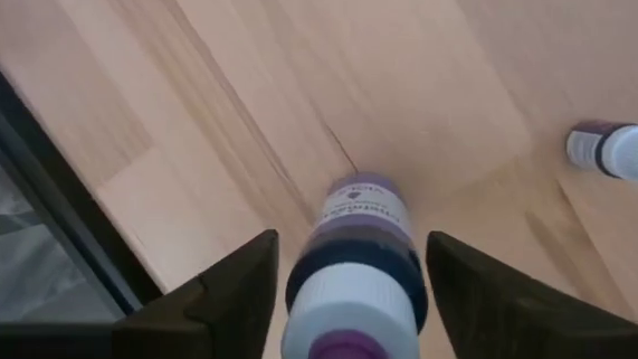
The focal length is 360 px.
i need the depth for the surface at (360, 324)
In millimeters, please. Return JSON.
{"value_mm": 65}
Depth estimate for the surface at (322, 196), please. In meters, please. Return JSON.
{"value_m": 0.164}
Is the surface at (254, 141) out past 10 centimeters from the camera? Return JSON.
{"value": true}
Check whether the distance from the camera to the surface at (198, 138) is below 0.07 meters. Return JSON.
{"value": false}
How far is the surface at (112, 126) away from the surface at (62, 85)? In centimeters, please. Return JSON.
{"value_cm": 3.1}
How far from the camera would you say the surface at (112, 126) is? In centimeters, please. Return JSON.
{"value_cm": 17.4}
